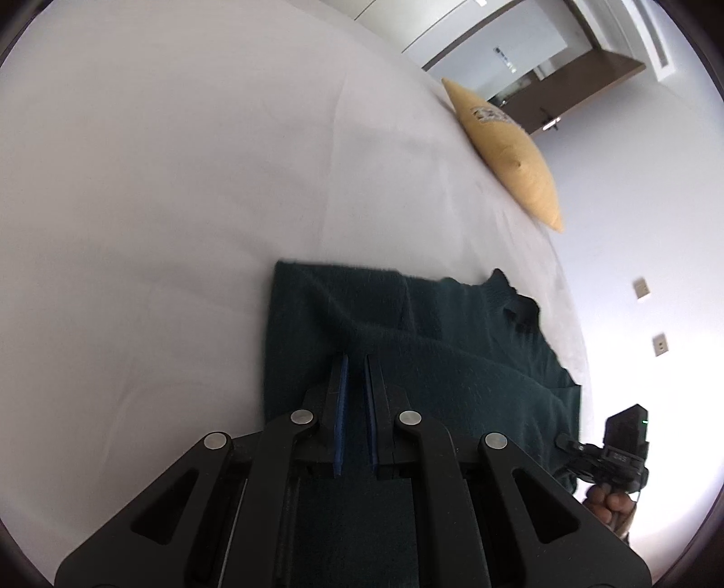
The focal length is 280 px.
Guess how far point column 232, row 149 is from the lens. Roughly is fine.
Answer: 13 centimeters
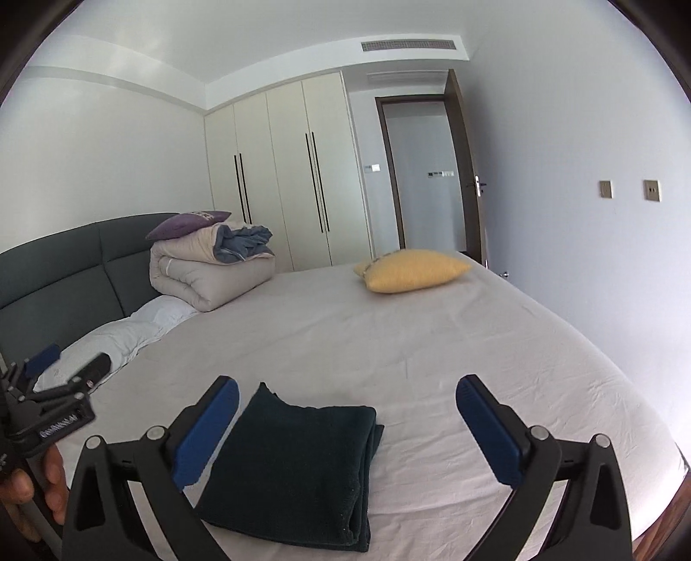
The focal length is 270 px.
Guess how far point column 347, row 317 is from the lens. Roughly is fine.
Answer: 90 centimeters
